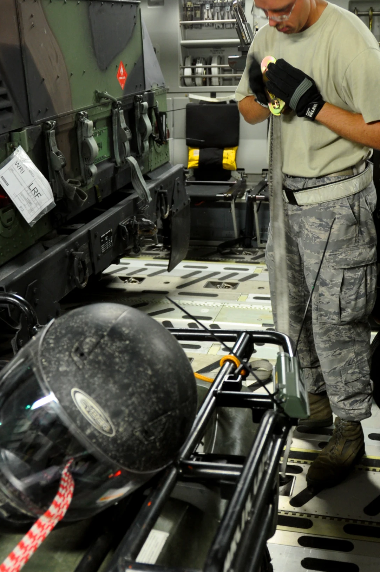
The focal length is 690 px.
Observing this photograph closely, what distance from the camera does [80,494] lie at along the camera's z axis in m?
1.28

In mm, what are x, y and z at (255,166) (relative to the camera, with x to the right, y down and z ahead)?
(689, -1255, 7158)

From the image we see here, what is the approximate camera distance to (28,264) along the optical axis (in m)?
3.46

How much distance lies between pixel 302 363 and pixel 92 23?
2528 mm

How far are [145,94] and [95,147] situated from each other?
1339 mm

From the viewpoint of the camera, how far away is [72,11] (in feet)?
13.1

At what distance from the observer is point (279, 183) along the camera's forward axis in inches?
114

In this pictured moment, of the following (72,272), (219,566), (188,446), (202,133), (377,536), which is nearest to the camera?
(219,566)

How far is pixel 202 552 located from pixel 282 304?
181 centimetres

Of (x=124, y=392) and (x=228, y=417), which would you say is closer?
(x=124, y=392)

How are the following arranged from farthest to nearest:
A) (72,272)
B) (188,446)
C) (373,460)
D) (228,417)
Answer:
(72,272) > (373,460) > (228,417) > (188,446)

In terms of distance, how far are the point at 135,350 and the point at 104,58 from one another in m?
3.60

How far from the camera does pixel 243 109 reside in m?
3.00

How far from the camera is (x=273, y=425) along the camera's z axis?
1.54 m

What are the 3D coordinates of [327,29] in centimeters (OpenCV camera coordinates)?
(52, -98, 259)

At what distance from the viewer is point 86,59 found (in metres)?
4.20

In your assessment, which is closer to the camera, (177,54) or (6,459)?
(6,459)

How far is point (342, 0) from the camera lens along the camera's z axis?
671cm

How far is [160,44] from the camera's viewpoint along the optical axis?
293 inches

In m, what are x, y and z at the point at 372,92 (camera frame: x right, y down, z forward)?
(0.67, -0.71, 2.49)

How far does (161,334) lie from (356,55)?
1.61m

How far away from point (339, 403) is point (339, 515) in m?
0.46

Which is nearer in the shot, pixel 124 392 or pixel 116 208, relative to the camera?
pixel 124 392
